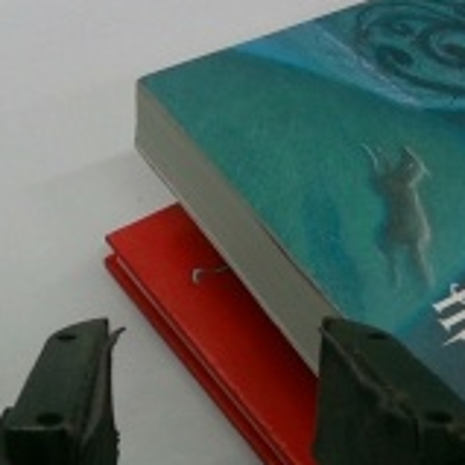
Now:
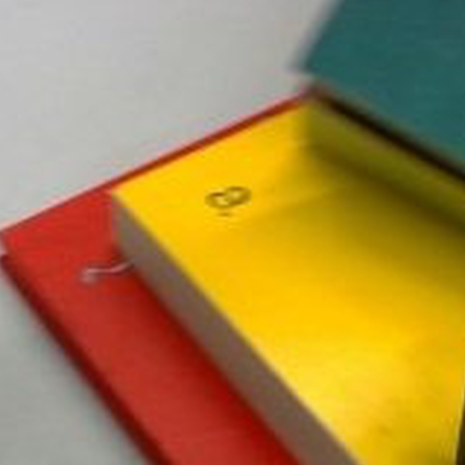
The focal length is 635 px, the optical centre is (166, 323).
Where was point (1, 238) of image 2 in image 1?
[110, 241]
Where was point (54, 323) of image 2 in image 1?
[160, 319]
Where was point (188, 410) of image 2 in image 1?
[292, 400]
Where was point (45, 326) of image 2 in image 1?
[151, 322]
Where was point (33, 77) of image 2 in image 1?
[127, 90]
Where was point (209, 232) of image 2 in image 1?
hidden
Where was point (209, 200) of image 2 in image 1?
hidden
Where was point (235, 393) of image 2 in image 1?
hidden
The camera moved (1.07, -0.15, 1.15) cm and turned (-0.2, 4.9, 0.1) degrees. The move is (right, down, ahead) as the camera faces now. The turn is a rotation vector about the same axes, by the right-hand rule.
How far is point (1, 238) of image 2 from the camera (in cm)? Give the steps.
In image 1: (110, 241)
Lens distortion: small
Without the rotation = (110, 241) rotated by (0.2, -4.9, -0.1) degrees = (55, 238)
Parallax in x = 55 - 1 = 54 px
Pixels from centre = 55 - 166 = -111 px
Depth = (focal length * move right - pixels from centre * move ahead) / parallax = (635 * 1.07 - (-111) * 1.15) / 54 = (679.45 - (-127.65)) / 54 = 807.1 / 54 = 14.9 cm
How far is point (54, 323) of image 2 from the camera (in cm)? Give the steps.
In image 1: (160, 319)
Lens distortion: small
Without the rotation = (160, 319) rotated by (0.2, -4.9, -0.1) degrees = (106, 317)
Parallax in x = 106 - 54 = 52 px
Pixels from centre = 106 - 166 = -60 px
Depth = (focal length * move right - pixels from centre * move ahead) / parallax = (635 * 1.07 - (-60) * 1.15) / 52 = (679.45 - (-69)) / 52 = 748.45 / 52 = 14.4 cm
